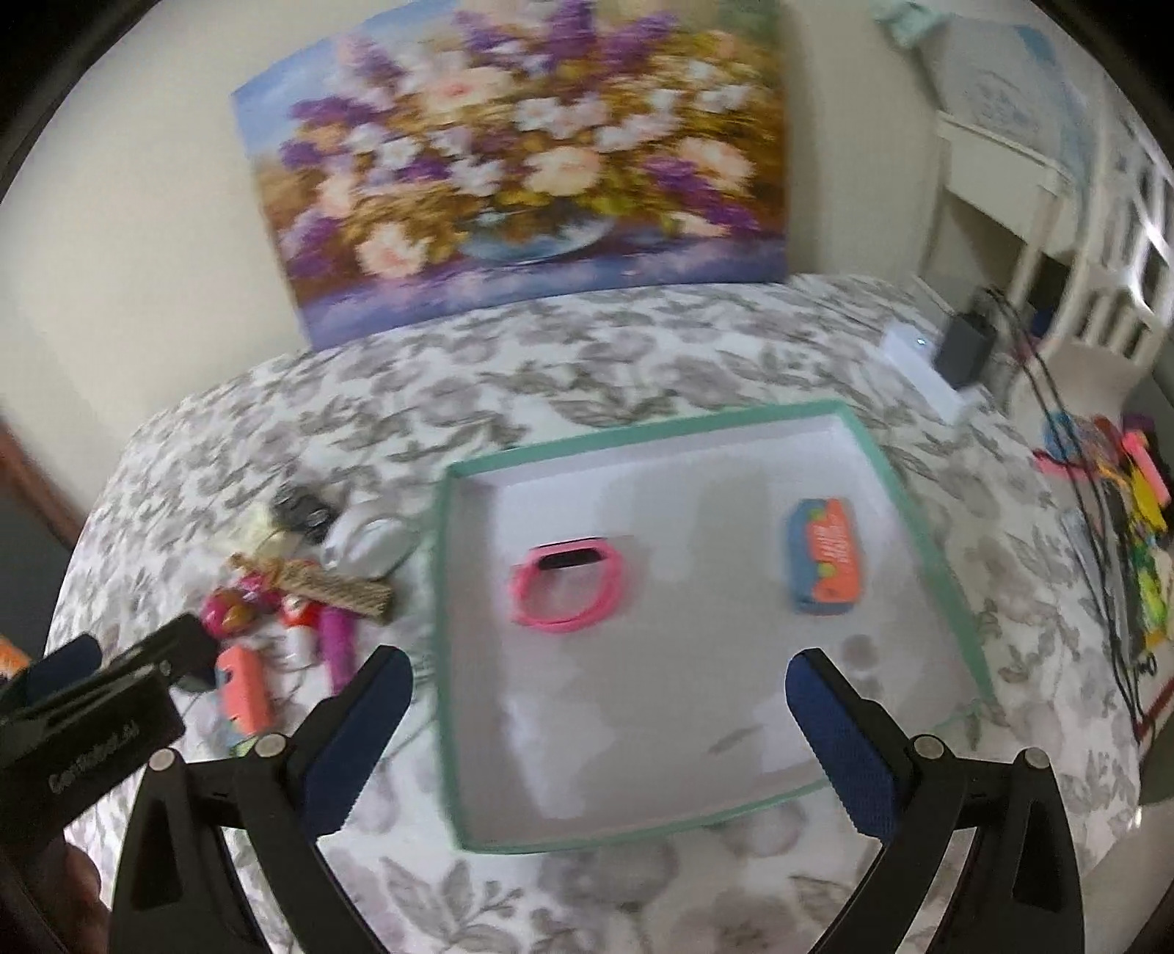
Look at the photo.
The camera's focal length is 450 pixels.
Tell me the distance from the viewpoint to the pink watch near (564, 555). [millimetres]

254 millimetres.

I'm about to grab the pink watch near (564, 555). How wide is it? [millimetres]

62 millimetres.

